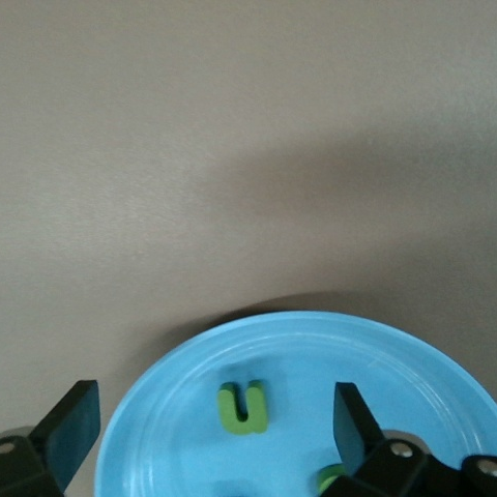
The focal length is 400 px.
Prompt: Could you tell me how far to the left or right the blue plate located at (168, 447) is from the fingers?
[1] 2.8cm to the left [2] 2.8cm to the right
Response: 1

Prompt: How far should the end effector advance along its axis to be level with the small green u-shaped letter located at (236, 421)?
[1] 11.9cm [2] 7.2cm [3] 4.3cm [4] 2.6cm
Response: 4

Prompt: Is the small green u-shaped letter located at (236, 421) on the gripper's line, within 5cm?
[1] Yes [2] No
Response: 1

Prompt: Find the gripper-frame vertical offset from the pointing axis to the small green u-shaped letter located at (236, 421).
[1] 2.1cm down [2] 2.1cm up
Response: 1

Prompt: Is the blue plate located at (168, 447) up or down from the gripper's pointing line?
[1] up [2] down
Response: 2

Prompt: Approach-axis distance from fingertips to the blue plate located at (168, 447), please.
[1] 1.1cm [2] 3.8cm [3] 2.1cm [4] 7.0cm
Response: 2

